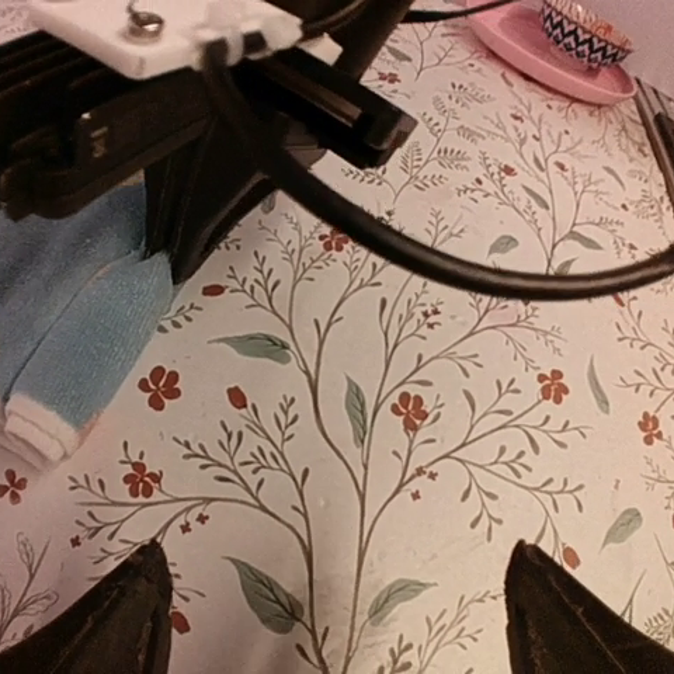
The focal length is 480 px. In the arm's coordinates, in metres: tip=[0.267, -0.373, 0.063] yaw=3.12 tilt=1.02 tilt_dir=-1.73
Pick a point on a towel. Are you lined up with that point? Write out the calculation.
Towel: at (24, 319)
Going straight down, the gripper lands at: (300, 581)
Error right in the image ≈ -0.111 m
Error up in the image ≈ 0.080 m
Image right, in the arm's axes = (cos(yaw), sin(yaw)) = (cos(3.12), sin(3.12)) = (-1.000, 0.022)
Image up, in the arm's axes = (-sin(yaw), cos(yaw)) = (-0.022, -1.000)
Move = error right × image right + error up × image up = -0.111 × (-1.000, 0.022) + 0.080 × (-0.022, -1.000) = (0.109, -0.082) m
New position = tip + move = (0.267, -0.373) + (0.109, -0.082) = (0.376, -0.455) m
Distance to move = √(0.109² + (-0.082)²) = 0.136 m
Lined up (within 0.02 m)? 0.136 ≥ 0.02, so no
